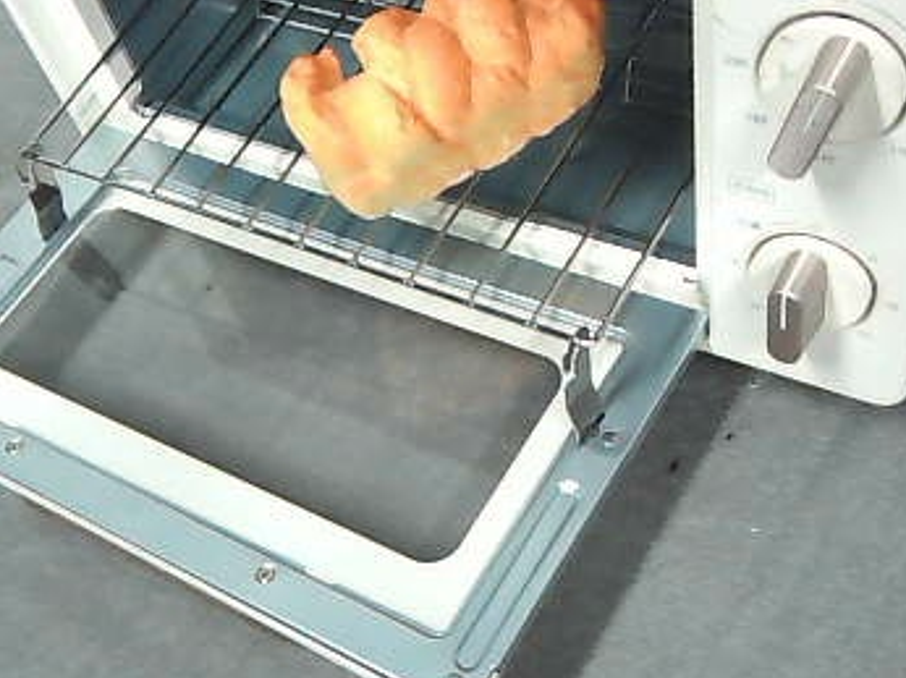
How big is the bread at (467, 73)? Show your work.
Real span ≈ 10.3 cm
Edges: (307, 154), (604, 5)
Apparent span = √((604 - 307)² + (154 - 5)²) = 332 px
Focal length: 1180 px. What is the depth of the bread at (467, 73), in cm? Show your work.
Distance from the camera = focal length · real span / apparent span = 1180 · 10.3 / 332 = 36.6 cm
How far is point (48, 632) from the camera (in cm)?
44.5
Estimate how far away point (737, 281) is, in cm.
36.3
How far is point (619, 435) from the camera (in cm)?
40.4
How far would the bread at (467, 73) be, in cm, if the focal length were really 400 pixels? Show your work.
Distance from the camera = focal length · real span / apparent span = 400 · 10.3 / 332 = 12.4 cm
